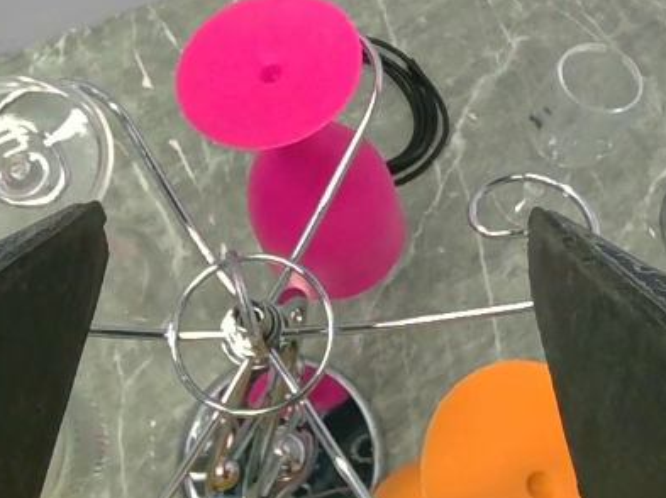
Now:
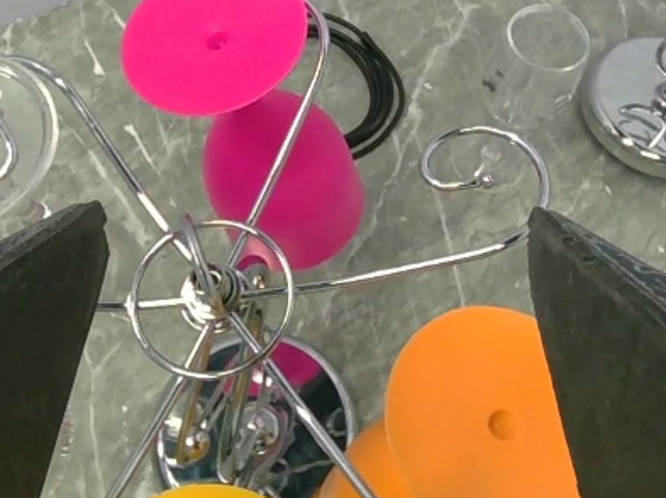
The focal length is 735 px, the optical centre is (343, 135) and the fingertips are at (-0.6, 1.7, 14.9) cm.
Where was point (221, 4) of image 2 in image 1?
[277, 36]
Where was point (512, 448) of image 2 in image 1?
out of view
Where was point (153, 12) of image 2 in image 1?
[209, 41]
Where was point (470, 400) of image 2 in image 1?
[507, 457]
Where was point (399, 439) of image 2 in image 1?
[432, 493]
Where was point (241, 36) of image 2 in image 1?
[295, 70]
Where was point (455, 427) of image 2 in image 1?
[490, 484]
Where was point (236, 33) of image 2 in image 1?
[290, 66]
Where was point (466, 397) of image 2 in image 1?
[503, 454]
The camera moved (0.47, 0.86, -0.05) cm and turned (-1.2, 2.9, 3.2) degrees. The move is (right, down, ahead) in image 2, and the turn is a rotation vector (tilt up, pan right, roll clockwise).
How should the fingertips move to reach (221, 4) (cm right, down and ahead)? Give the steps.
In image 1: (277, 36)
Lens distortion: small
With the camera's turn undone = (277, 36) rotated by (1.2, -2.9, -3.2) degrees = (233, 25)
Shift in y = 25 − 4 = 21 px
Pixels from centre = 25 − 135 = -110 px
Depth = (focal length × move down − pixels from centre × move ahead) / shift = (735 × 0.86 − (-110) × (-0.05)) / 21 = (632.1 − 5.5) / 21 = 626.6 / 21 = 29.8 cm
Right of the camera = (x − centre x) × depth / focal length = (221 − 343) × 29.8 / 735 = -4.9 cm
Down from the camera = (y − centre y) × depth / focal length = (4 − 135) × 29.8 / 735 = -5.3 cm
Offset = (right, down, depth) − fingertips = (-4.9, -5.3, 29.8) − (-0.6, 1.7, 14.9) = (-4.3, -7.0, 14.9) cm
Would the fingertips close on that exact spot? no
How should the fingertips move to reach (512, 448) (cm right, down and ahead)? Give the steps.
In image 1: out of view, so can't triangulate
Depth ≈ 22.4 cm
Right of the camera = (x − centre x) × depth / focal length = (512 − 343) × 22.4 / 735 = 5.2 cm
Down from the camera = (y − centre y) × depth / focal length = (448 − 135) × 22.4 / 735 = 9.5 cm
Offset = (right, down, depth) − fingertips = (5.2, 9.5, 22.4) − (-0.6, 1.7, 14.9) = (5.8, 7.8, 7.5) cm
Would the fingertips close on that exact spot? no
